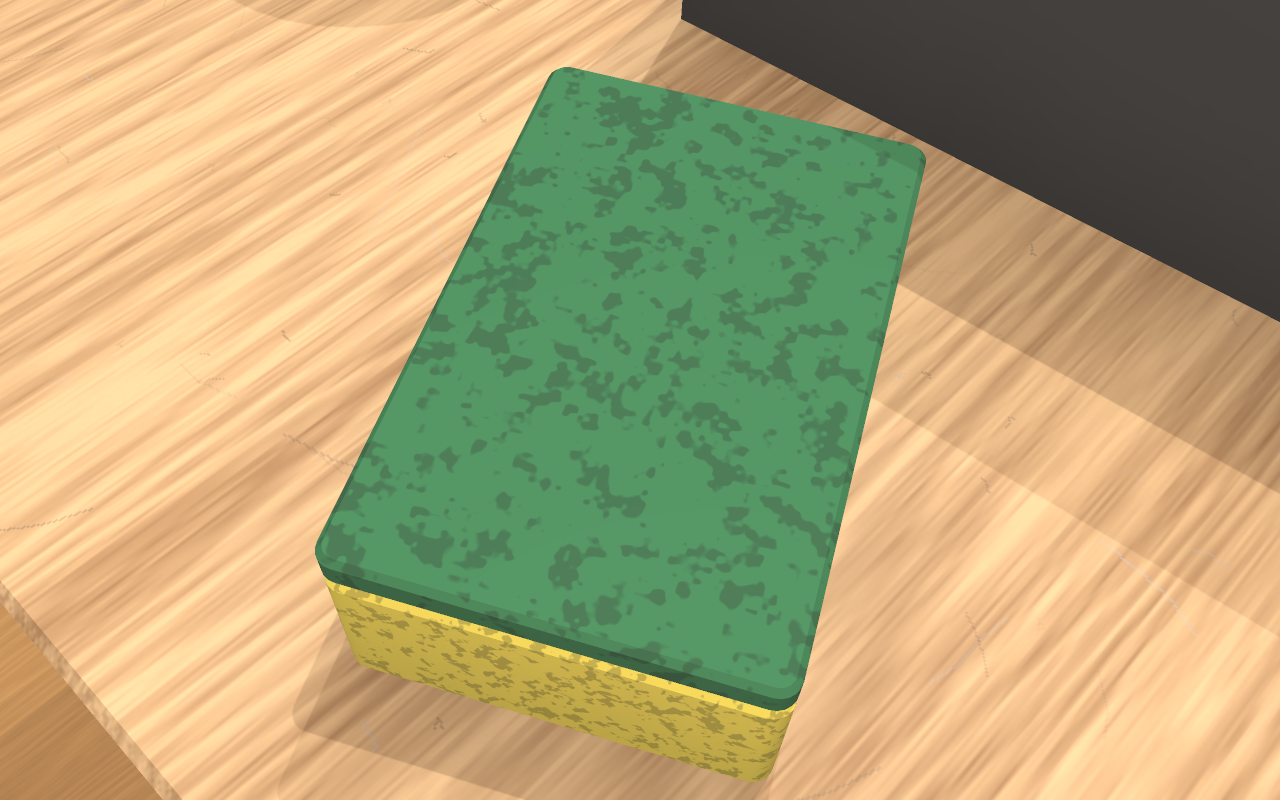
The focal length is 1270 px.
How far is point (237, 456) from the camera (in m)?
0.212
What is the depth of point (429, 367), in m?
0.181
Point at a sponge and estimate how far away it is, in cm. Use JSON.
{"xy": [633, 423], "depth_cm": 17.7}
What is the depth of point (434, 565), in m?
0.163
